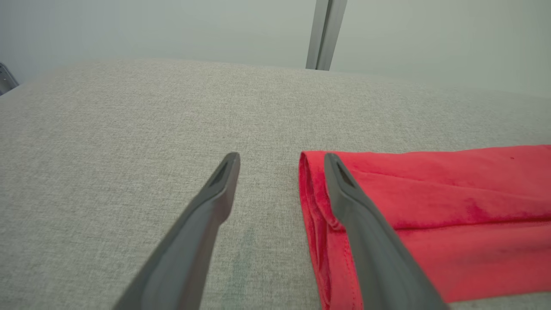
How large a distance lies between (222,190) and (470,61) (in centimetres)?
89.9

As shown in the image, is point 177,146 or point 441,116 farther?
point 441,116

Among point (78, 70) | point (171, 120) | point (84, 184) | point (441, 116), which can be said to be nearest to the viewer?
point (84, 184)

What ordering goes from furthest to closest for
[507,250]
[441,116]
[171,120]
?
1. [441,116]
2. [171,120]
3. [507,250]

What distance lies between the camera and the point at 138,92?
0.835 feet

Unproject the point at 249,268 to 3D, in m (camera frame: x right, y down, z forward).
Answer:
(-0.017, 0.076, 0.127)

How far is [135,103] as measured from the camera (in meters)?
0.237

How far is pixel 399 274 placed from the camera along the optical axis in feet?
0.179

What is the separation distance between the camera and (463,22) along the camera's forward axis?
569 millimetres

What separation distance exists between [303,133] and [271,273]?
133mm

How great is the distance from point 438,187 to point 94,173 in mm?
270

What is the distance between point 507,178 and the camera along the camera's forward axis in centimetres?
16.7

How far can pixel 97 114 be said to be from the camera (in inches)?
8.63

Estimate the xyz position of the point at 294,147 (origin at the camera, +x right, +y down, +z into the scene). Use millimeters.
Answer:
(17, 1, 202)

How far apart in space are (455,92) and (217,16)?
1.858 feet

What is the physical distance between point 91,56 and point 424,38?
0.991m

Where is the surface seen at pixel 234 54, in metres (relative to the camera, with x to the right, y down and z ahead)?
(-0.126, -0.276, 0.621)

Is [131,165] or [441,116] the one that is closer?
[131,165]

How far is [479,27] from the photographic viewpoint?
1.893 ft

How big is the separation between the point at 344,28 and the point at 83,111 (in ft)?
2.020

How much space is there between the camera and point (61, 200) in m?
0.146

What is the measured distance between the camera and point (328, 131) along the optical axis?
0.732 ft

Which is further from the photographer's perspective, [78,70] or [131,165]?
[78,70]
